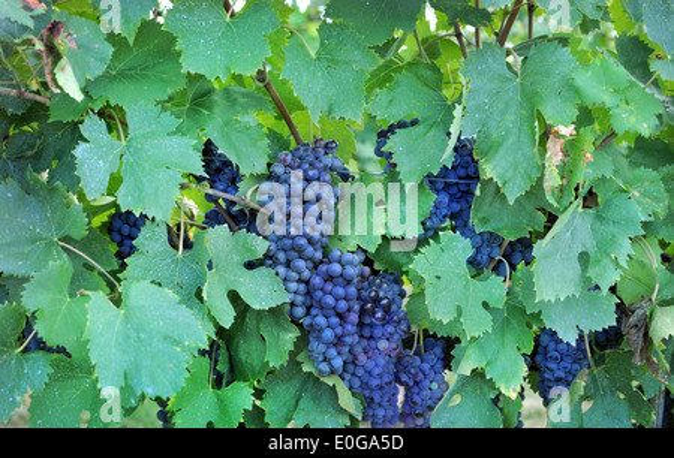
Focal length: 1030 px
The longest visible dimension of the green grape leaf @ (515, 110) is 0.153 meters.
From one end to the other, the vine stem @ (226, 196) is roughly 0.095 meters.
In reality, the green grape leaf @ (515, 110) is 0.106 meters wide.
